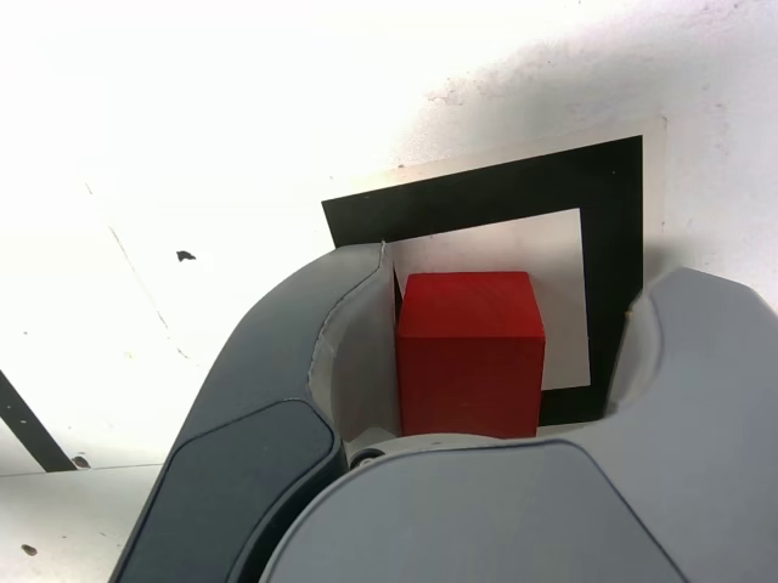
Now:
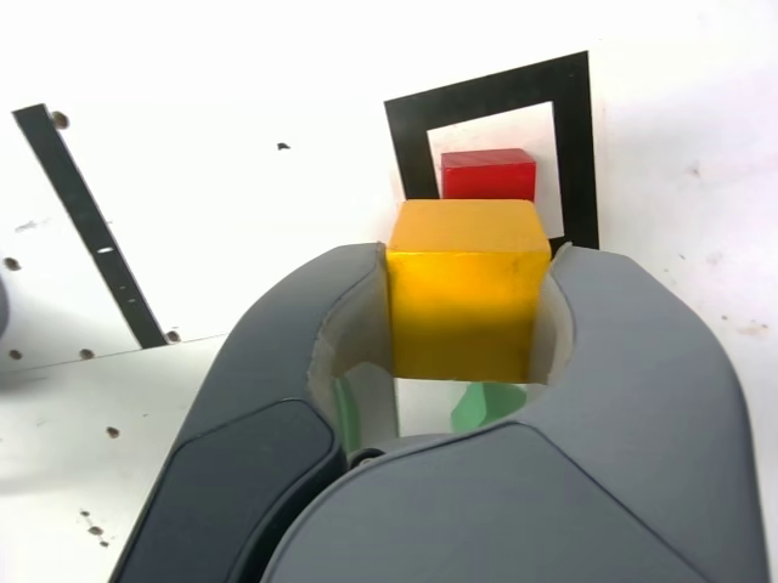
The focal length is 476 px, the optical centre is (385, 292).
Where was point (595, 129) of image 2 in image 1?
[646, 249]
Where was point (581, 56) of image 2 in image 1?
[632, 143]
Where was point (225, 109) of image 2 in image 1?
[100, 206]
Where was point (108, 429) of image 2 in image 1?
[24, 546]
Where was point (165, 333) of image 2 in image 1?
[71, 458]
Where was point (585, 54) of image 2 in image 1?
[637, 139]
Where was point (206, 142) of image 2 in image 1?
[81, 246]
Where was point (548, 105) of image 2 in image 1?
[574, 213]
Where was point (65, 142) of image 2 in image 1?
out of view
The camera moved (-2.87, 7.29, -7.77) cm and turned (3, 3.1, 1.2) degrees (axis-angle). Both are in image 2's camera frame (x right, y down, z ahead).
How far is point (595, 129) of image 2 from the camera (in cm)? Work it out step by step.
Match in image 1: (646, 249)
Lens distortion: small
Corrected for the turn = (646, 249) rotated by (-3, -3.1, -1.2) degrees = (612, 270)
Disparity in y = 270 - 129 = 141 px
Pixels from centre = 270 - 292 = -22 px
Depth = (focal length * move down - pixels from centre * move ahead) / disparity = (476 * 7.29 - (-22) * (-7.77)) / 141 = (3470.04 - 170.94) / 141 = 3299.1 / 141 = 23.4 cm
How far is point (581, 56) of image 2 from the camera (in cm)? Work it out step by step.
Match in image 1: (632, 143)
Lens distortion: small
Corrected for the turn = (632, 143) rotated by (-3, -3.1, -1.2) degrees = (594, 169)
Disparity in y = 169 - 56 = 113 px
Pixels from centre = 169 - 292 = -123 px
Depth = (focal length * move down - pixels from centre * move ahead) / disparity = (476 * 7.29 - (-123) * (-7.77)) / 113 = (3470.04 - 955.71) / 113 = 2514.33 / 113 = 22.3 cm
